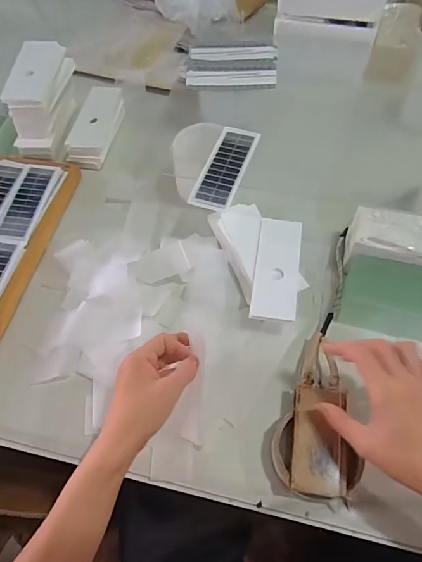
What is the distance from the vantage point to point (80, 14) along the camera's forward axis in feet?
3.130

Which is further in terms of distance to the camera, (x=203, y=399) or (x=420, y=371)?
(x=203, y=399)

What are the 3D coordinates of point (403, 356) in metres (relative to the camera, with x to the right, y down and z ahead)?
(0.177, 0.070, 0.362)

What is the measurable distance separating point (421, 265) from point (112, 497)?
1.353ft

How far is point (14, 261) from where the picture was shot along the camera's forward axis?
51.1 cm

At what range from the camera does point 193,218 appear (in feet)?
1.887

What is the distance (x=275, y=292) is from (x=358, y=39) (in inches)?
18.85

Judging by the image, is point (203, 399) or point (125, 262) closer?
point (203, 399)

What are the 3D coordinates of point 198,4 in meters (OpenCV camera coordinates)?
(-0.026, -0.550, 0.778)

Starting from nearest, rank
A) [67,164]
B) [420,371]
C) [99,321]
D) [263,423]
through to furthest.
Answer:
[420,371]
[263,423]
[99,321]
[67,164]

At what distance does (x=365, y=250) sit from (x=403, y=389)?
19.1 centimetres

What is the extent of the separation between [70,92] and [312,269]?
1.712 ft

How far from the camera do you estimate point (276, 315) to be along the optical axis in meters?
0.455

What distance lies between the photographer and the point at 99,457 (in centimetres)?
34.2

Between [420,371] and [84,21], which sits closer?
[420,371]

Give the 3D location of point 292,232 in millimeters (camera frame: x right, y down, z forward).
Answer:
(107, -64, 514)

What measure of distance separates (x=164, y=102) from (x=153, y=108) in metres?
0.024

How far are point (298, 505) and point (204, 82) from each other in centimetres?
57.3

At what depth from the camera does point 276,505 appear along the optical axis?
1.289 feet

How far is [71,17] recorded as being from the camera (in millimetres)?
966

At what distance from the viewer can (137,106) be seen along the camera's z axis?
712mm

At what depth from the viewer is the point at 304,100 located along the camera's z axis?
2.339ft

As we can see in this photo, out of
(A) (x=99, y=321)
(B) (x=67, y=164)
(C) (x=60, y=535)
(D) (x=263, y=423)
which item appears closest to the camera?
(C) (x=60, y=535)
